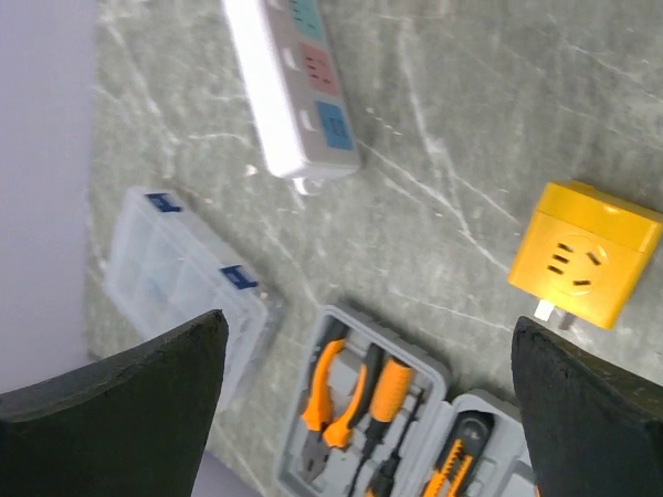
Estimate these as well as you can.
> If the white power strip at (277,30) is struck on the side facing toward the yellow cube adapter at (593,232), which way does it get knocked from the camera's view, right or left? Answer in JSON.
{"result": "left"}
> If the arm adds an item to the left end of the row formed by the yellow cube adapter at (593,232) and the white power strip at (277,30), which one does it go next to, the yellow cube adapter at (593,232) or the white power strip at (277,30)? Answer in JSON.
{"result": "the white power strip"}
